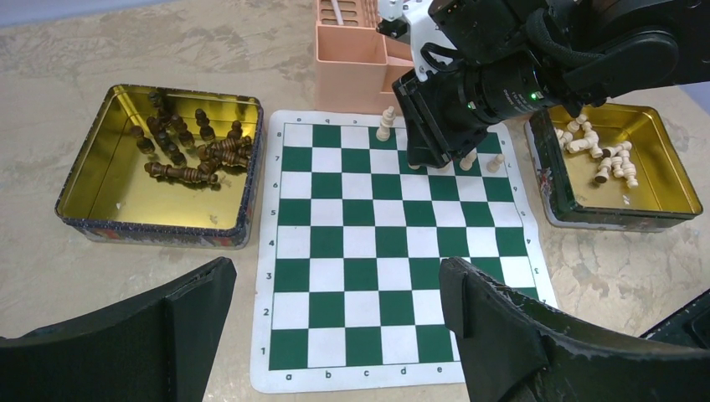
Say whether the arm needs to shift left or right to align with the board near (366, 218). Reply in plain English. Relative to my fingers, the board near (366, 218) is on my right.
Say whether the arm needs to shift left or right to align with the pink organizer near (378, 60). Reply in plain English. Relative to my fingers, the pink organizer near (378, 60) is on my right.
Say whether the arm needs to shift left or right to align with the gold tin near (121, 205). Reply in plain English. Relative to my fingers, the gold tin near (121, 205) is on my left.
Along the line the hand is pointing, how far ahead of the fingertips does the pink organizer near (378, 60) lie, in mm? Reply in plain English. Along the gripper's pointing direction, the pink organizer near (378, 60) lies ahead of the fingertips by 357 mm.
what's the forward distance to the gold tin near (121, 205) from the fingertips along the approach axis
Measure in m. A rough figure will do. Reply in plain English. Along where the gripper points, the separation between its tips and the gold tin near (121, 205) is 0.18 m.
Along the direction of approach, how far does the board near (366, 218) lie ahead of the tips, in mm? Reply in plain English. The board near (366, 218) lies ahead of the gripper tips, along the gripper axis, by 192 mm.
